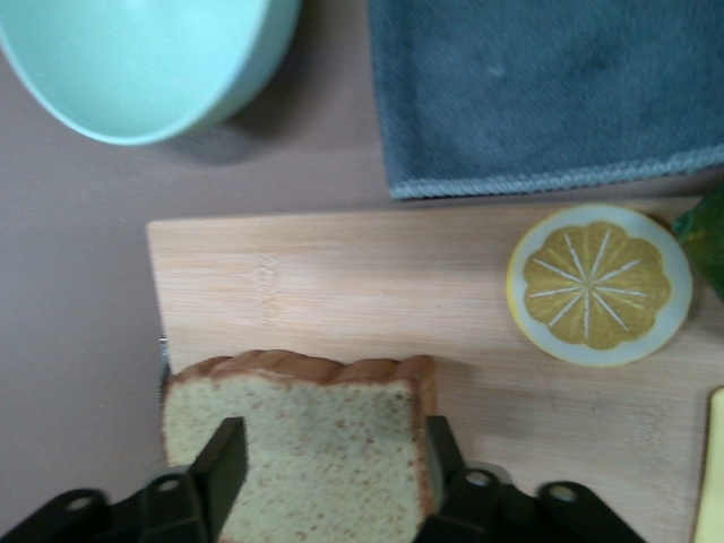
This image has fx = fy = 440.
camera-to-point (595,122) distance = 0.15 m
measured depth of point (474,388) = 0.18 m
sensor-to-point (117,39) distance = 0.20 m
